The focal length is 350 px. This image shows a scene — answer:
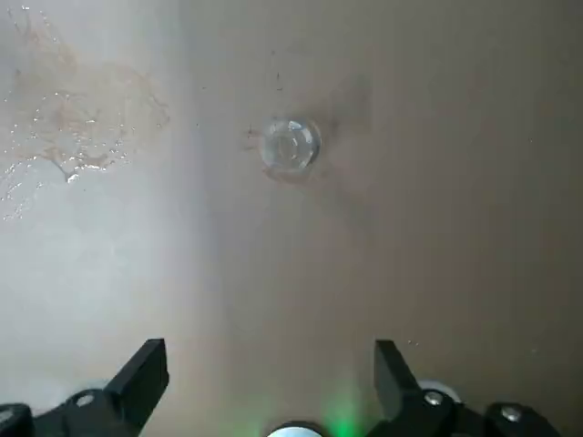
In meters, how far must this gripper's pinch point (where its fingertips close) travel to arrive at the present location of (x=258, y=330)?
0.506

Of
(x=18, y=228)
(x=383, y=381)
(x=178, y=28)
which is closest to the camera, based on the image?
(x=383, y=381)

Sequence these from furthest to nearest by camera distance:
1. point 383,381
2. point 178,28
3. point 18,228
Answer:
point 18,228, point 178,28, point 383,381

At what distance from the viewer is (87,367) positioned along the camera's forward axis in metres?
0.662

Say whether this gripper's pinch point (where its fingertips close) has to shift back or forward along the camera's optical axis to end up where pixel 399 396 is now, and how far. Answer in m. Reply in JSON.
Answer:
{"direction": "back", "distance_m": 0.050}

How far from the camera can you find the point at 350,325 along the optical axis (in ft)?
2.075

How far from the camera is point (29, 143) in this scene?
574mm

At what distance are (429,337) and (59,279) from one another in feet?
2.204

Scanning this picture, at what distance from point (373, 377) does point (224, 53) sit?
617mm

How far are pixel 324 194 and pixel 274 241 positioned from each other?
0.117 meters

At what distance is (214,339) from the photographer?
64.4 cm

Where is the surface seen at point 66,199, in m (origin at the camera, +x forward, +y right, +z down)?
(0.593, -0.383, -0.034)

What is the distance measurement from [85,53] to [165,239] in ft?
1.040

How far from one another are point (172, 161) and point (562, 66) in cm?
62.3

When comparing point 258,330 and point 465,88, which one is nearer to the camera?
point 465,88

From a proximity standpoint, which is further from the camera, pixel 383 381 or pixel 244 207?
pixel 244 207

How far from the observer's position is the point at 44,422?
3.72 inches

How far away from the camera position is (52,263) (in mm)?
618

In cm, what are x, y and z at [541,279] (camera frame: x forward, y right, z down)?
(60.6, 43.1, 10.3)

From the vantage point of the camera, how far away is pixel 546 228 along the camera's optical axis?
1.925ft

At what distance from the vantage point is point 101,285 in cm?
62.5

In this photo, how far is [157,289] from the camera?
24.59 inches

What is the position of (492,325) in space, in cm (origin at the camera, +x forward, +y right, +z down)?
(62.7, 35.8, 18.9)

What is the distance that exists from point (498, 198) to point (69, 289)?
75.9cm

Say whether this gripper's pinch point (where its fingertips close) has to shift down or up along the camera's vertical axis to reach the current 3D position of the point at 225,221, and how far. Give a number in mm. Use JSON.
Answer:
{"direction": "up", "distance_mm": 52}

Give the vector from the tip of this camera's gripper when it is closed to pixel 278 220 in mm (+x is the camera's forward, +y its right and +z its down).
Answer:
(438, -16, -53)

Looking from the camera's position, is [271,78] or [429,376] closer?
[271,78]
